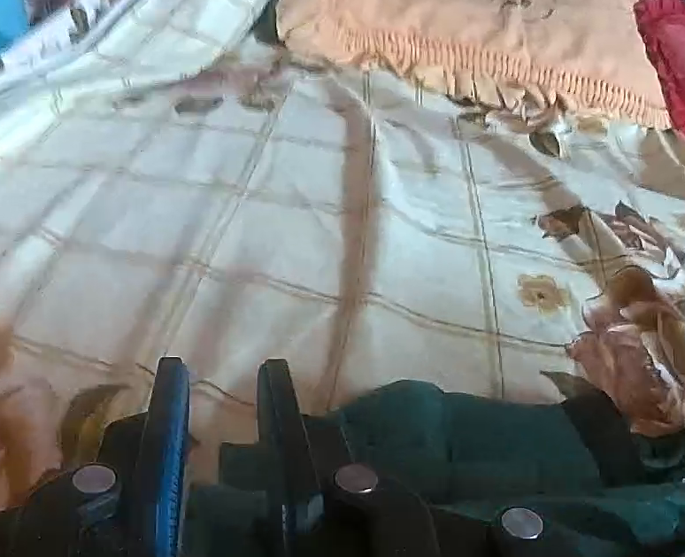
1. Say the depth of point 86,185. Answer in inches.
16.6
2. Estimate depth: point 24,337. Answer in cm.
30.3
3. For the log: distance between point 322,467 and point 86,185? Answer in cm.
41.0
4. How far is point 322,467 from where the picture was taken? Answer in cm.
8.8
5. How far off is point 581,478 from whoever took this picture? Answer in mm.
245
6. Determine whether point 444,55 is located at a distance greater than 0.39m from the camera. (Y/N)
Y
